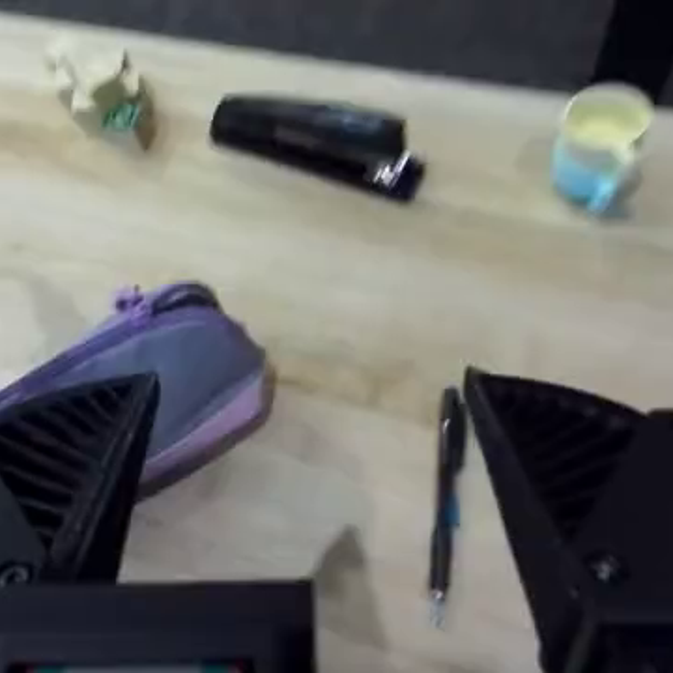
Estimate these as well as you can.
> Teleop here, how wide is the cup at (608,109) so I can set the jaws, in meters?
~0.054 meters
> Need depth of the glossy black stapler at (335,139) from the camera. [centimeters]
~51.5 centimeters
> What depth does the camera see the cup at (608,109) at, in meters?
~0.473 meters
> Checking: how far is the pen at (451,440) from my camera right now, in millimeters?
~433 millimeters
